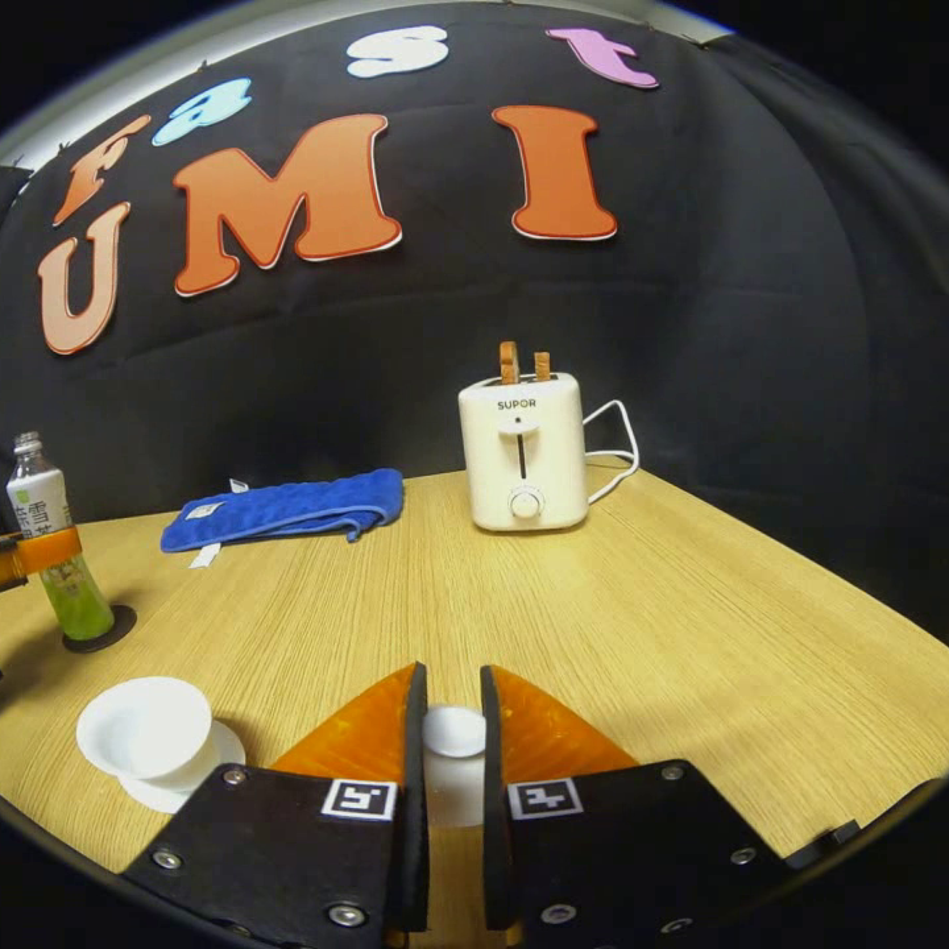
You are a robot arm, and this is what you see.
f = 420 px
The white toaster: how wide in mm? A rough figure will do. approximately 119 mm
Need the farther of the blue towel and the white toaster from the camera. the blue towel
